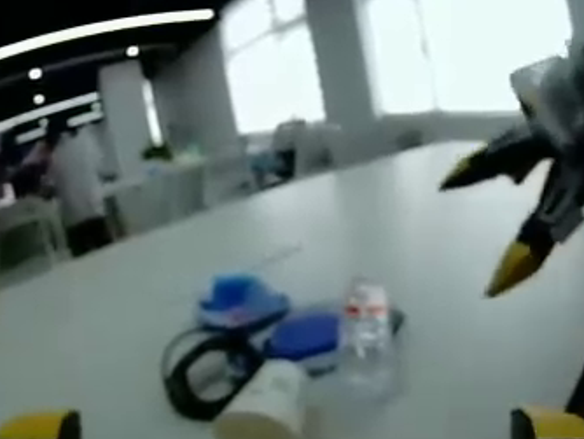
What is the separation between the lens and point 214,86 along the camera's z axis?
16.654ft

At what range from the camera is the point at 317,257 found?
69.4cm

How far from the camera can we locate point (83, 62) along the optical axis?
4.636 m

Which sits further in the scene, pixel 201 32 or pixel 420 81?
pixel 201 32

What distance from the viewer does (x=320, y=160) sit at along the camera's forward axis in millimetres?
2493

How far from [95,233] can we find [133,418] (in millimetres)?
2688

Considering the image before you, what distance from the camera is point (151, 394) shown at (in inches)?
14.69

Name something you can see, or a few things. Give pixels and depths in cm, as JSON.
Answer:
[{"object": "cup", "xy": [270, 406], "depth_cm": 25.6}]

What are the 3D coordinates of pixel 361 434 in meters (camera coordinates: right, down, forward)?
(0.061, 0.185, 0.279)

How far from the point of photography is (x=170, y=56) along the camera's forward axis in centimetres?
596.2

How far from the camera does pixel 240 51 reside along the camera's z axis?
4.382m

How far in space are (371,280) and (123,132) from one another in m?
5.697

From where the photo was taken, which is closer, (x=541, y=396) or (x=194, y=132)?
(x=541, y=396)

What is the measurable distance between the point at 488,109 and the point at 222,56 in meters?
3.661

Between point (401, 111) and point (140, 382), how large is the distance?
9.609 feet

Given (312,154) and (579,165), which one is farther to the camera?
(312,154)

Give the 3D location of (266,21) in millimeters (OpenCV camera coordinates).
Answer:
(-285, -2276, 3828)

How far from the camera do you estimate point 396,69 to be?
278.7 centimetres
